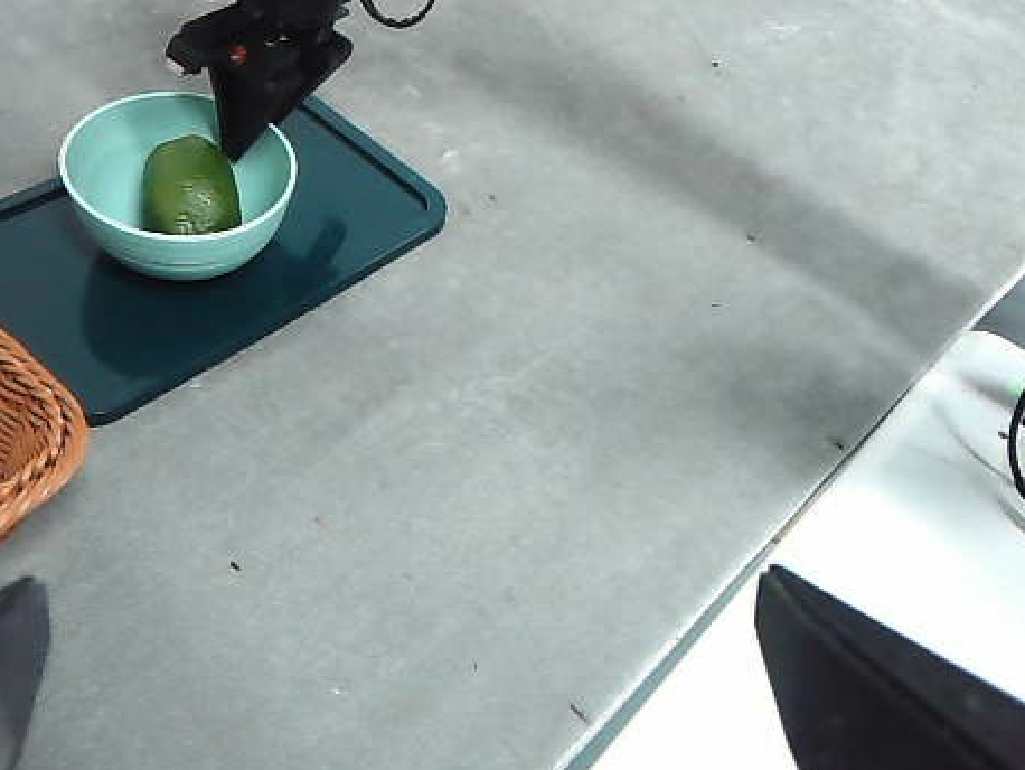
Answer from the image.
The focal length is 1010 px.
**Question:** Looking at the gripper camera image, is the avocado narrower than 0.023 meters? Return a boolean.
**Answer:** false

**Question:** Could you work out how the dark tray near x=164, y=321 must move to reach the avocado near x=193, y=186, in terms of the camera's left/right, up/down and forward/back? Measure in m.
**Answer:** 0.015 to the right; 0.071 up; 0.000 forward

**Question:** In screen terms, is the teal bowl near x=108, y=153 up or down from the dark tray near x=164, y=321?
**Answer:** up

